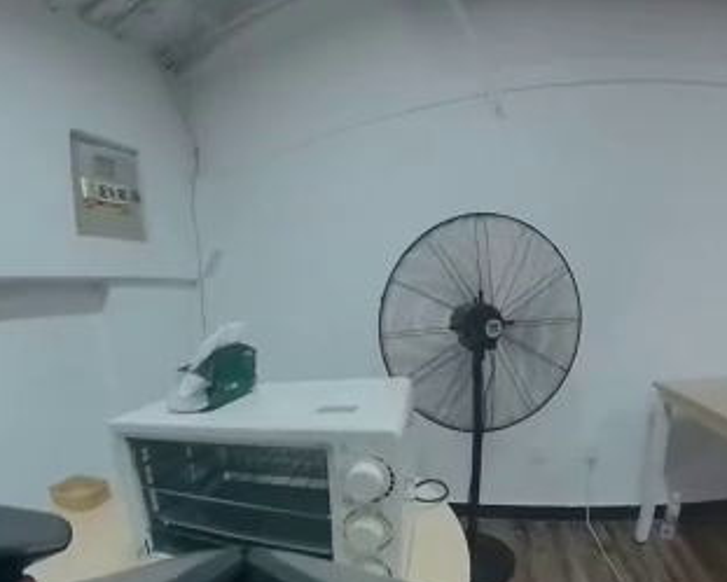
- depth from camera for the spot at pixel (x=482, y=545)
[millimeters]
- Close to 1434 millimeters.
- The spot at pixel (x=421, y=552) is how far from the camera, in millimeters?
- I'd estimate 484 millimeters.
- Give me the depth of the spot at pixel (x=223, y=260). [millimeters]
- Depth: 2075 millimeters.
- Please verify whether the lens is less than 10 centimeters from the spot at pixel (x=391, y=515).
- no
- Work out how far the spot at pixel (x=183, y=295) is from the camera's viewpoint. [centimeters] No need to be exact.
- I'd say 194 centimeters.
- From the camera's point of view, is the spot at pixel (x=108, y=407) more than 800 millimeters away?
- yes
